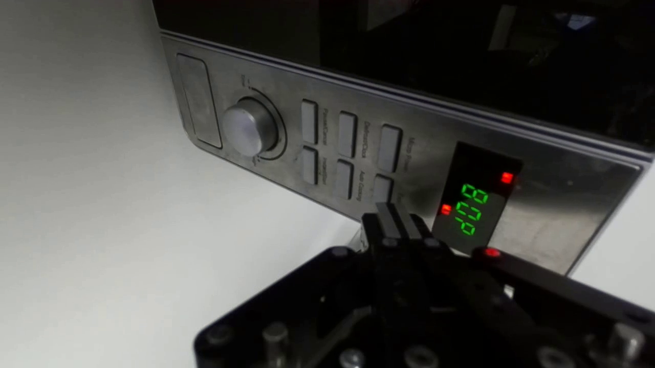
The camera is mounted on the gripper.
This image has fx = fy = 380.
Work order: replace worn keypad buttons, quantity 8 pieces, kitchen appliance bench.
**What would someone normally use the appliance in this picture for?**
It is normally used for heating or cooking food quickly.

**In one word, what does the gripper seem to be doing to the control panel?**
Pressing

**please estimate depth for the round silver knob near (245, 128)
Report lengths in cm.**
20.0 cm

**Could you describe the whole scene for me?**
A black gripper reaches toward the silver control panel of an appliance, which appears tilted in the frame. The panel has a round knob, two rows of rectangular buttons and a dark display with glowing green characters and small red lights. A plain white surface fills much of the left side.

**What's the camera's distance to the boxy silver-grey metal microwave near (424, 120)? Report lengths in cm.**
15.0 cm

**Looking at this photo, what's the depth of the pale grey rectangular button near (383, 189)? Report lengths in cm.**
18.1 cm

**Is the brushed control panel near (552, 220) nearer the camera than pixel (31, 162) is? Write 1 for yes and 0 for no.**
1

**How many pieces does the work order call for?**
8 pieces

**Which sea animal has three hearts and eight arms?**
An octopus

